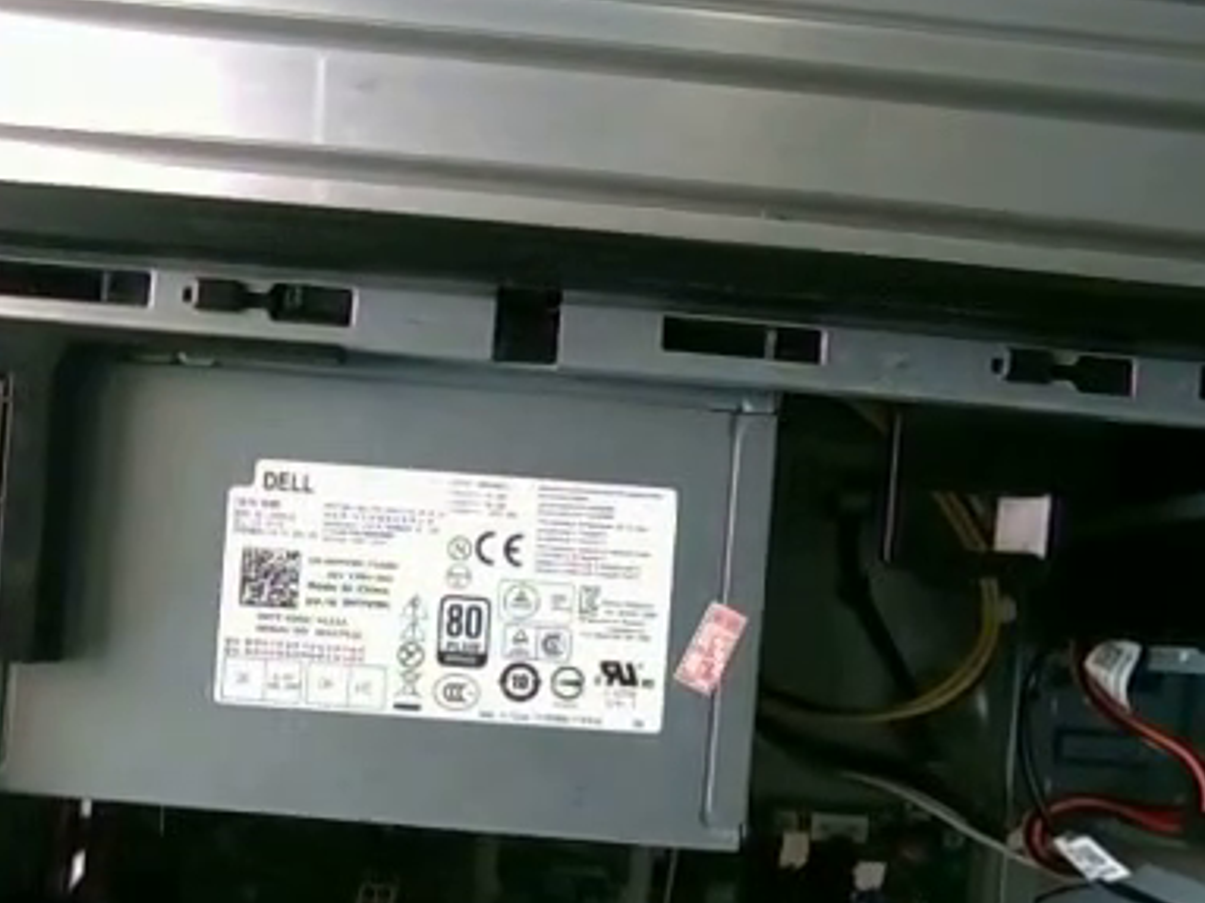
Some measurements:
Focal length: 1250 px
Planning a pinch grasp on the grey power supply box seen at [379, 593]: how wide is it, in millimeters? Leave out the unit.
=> 78
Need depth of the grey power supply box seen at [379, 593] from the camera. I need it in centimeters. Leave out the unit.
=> 21.6
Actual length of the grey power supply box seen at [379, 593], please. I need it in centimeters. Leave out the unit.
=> 11.8
